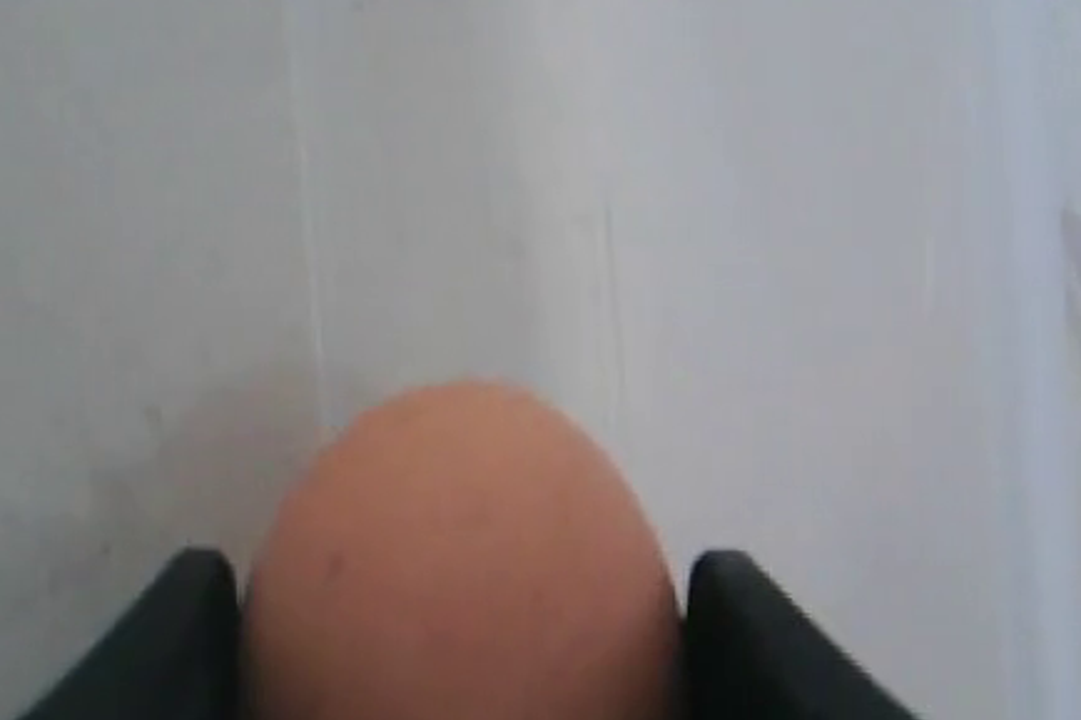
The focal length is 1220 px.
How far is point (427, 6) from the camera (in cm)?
14.8
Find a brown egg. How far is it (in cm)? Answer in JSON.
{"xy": [459, 663], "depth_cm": 10.1}
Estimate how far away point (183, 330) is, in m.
0.132
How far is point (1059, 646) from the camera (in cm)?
20.0
